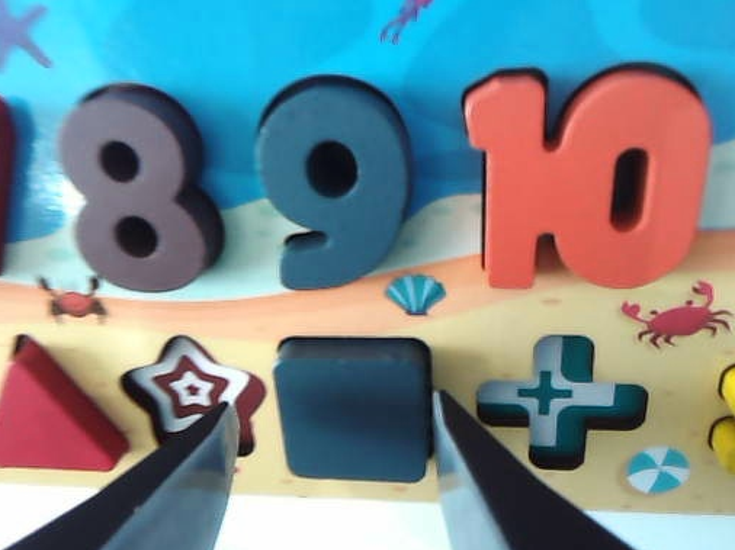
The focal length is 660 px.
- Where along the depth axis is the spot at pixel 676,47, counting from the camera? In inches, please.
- approximately 4 inches
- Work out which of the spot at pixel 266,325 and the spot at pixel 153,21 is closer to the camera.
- the spot at pixel 153,21
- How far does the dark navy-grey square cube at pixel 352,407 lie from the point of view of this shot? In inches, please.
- approximately 6 inches
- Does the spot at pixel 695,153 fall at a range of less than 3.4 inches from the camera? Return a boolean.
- false
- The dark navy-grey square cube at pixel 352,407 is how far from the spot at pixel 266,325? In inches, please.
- approximately 1 inch
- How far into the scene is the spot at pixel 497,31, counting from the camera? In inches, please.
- approximately 4 inches
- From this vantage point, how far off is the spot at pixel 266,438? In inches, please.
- approximately 6 inches
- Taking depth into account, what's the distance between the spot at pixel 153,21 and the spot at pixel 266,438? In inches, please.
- approximately 4 inches
